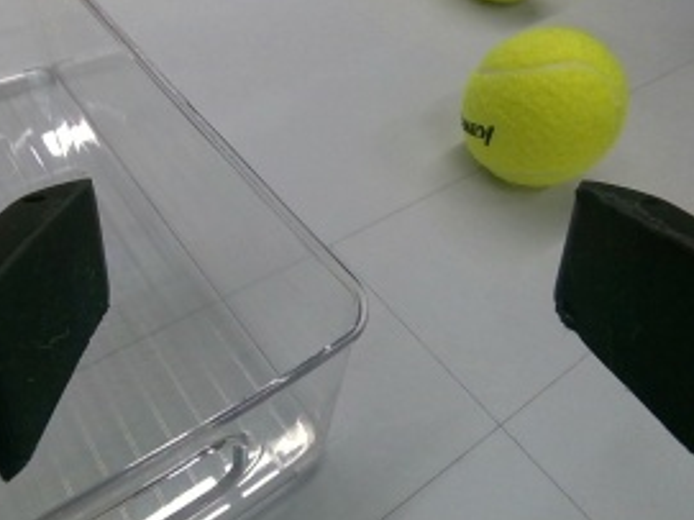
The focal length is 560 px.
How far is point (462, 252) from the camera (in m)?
0.23
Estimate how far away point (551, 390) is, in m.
0.19
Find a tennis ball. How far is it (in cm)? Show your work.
Location: (546, 85)
Opposite edges: (490, 52), (599, 161)
Apparent size = sqrt((599 - 490)**2 + (161 - 52)**2) = 154 px
Real size ~ 6.3 cm
Depth = focal length * real size / apparent size = 560 * 6.3 / 154 = 22.9 cm
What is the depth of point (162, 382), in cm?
18.0
